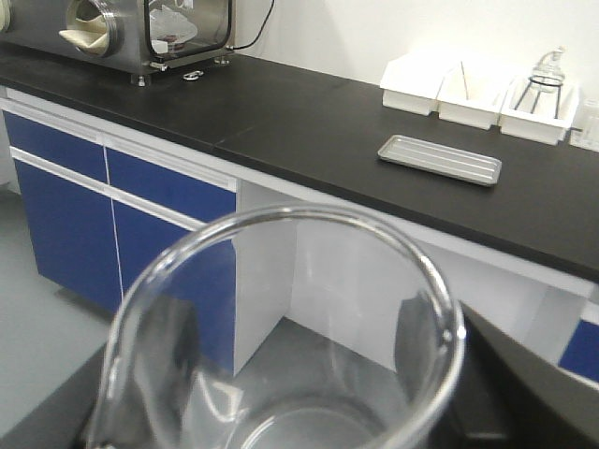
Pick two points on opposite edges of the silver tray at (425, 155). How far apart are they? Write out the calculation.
Physical span ~ 24.0 cm
Endpoints: (383, 145), (499, 174)
Apparent span = sqrt((499 - 383)**2 + (174 - 145)**2) = 120 px
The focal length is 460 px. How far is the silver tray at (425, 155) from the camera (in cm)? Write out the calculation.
Distance from the camera = focal length * physical span / apparent span = 460 * 24.0 / 120 = 92.0 cm
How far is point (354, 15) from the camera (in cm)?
144.1
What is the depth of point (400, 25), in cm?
139.0
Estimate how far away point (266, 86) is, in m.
1.36
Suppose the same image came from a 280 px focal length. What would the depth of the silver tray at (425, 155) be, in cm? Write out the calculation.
Distance from the camera = focal length * physical span / apparent span = 280 * 24.0 / 120 = 56.0 cm
